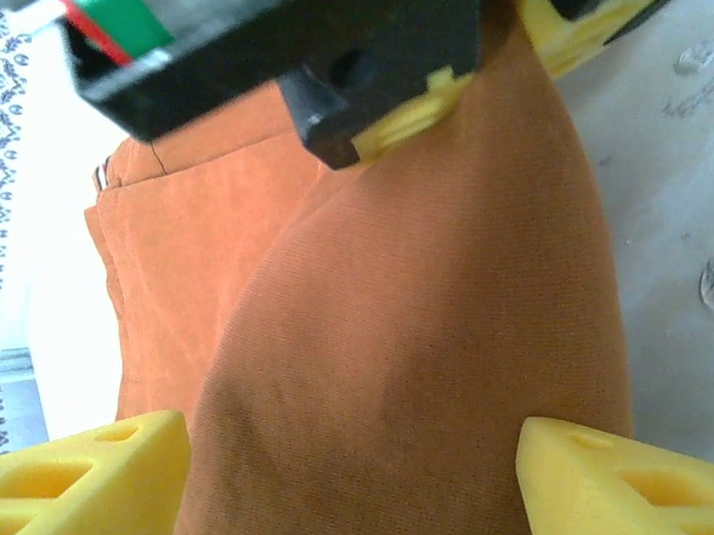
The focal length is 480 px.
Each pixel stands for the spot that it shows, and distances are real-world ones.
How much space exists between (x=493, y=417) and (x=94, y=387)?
48.6 centimetres

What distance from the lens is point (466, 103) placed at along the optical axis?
0.087 metres

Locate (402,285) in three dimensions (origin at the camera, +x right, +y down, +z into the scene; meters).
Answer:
(0.010, 0.004, 0.101)

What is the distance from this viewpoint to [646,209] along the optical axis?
12.4cm

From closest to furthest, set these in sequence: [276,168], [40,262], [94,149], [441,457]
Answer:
1. [441,457]
2. [276,168]
3. [94,149]
4. [40,262]

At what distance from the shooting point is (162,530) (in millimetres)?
83

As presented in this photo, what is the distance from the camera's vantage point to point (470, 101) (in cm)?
8.7

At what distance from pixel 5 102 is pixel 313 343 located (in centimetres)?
61.0

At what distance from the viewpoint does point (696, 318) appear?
116 mm

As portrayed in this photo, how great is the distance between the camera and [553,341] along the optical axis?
9.3 cm

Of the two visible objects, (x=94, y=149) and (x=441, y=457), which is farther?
(x=94, y=149)

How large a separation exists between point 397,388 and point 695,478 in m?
0.053

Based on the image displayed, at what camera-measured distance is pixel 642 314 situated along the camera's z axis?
0.125m

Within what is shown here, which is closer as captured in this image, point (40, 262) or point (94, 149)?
point (94, 149)

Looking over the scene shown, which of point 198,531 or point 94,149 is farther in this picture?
point 94,149

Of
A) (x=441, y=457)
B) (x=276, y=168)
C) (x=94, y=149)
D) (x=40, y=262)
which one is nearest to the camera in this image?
(x=441, y=457)

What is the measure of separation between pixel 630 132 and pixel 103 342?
465 mm

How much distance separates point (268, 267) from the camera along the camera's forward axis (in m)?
0.116

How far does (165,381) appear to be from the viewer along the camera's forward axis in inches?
9.08

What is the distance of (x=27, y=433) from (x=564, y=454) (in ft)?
2.727

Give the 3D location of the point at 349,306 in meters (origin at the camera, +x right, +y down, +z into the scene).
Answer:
(-0.002, 0.009, 0.108)

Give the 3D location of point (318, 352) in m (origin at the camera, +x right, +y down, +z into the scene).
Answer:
(-0.009, 0.020, 0.110)
